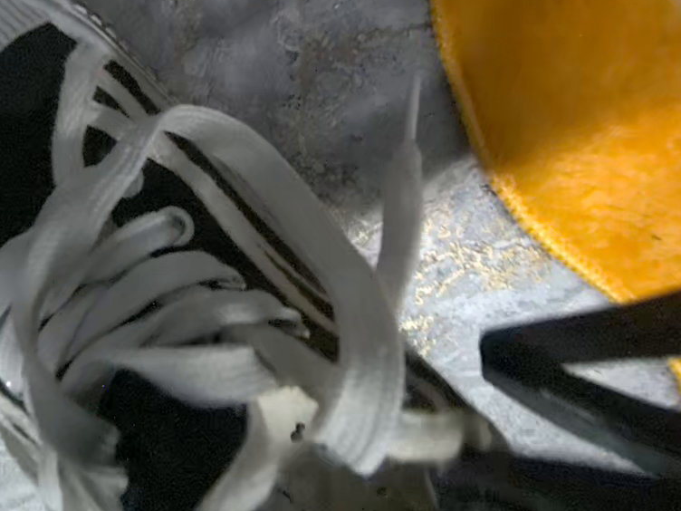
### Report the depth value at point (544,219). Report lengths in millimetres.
Roughly 223mm from the viewpoint.

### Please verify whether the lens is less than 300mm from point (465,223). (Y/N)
Y

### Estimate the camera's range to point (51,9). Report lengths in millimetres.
Around 139mm.

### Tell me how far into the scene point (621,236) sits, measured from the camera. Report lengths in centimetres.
Maybe 23.1cm.

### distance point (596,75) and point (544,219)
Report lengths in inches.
Just about 1.8in.

